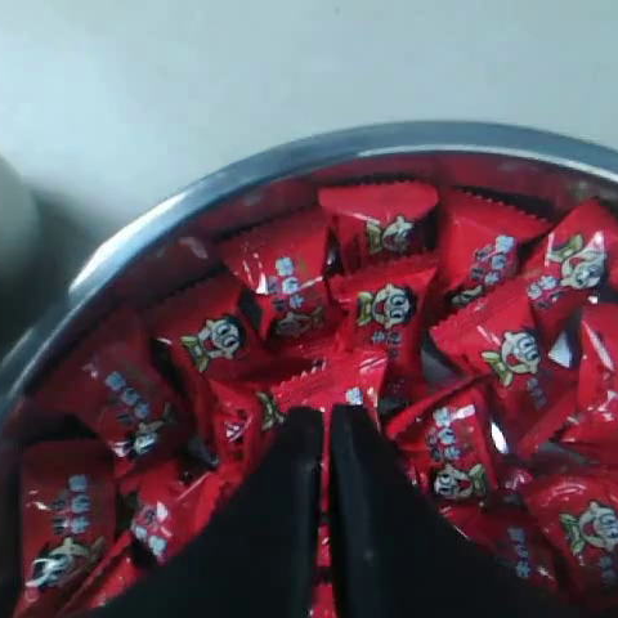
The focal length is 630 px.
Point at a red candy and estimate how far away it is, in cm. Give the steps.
Location: (379, 218)
Opposite edges: (335, 230), (437, 200)
Size in the image = sqrt((437 - 335)**2 + (230 - 200)**2) = 106 px
Real size ~ 2.7 cm
Depth = focal length * real size / size in the image = 630 * 2.7 / 106 = 16.0 cm
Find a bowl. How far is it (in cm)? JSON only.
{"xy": [542, 170], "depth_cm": 15.4}
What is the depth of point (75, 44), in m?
0.196
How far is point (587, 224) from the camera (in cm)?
15.9
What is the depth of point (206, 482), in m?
0.155
